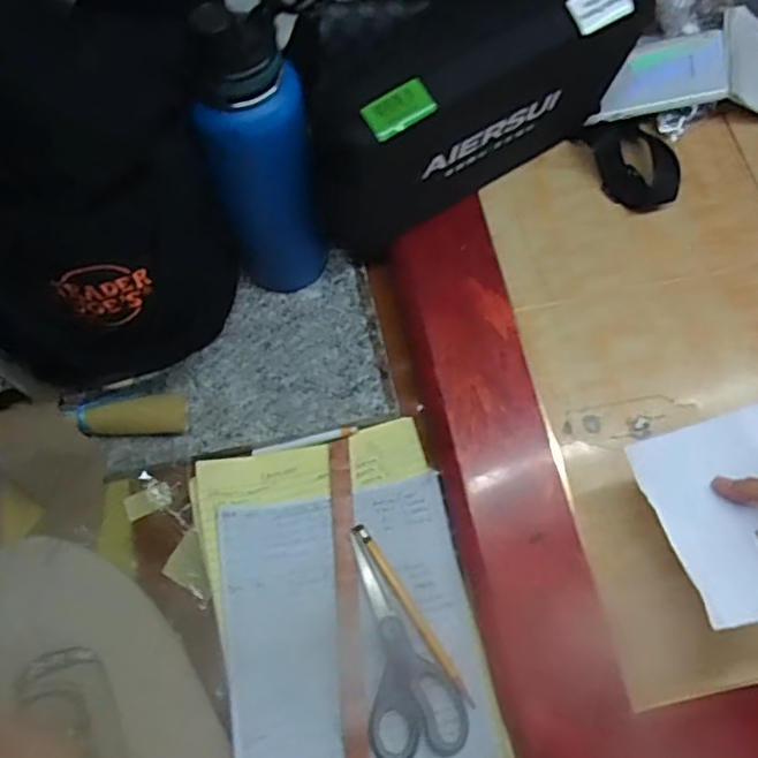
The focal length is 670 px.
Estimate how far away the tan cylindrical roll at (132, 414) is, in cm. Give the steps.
Opposite edges: (76, 418), (188, 413)
Actual size ≈ 10.4 cm
Size in pixels = √((188 - 76)² + (418 - 413)²) = 112 px
Distance from the camera = focal length · actual size / size in pixels = 670 · 10.4 / 112 = 62.2 cm
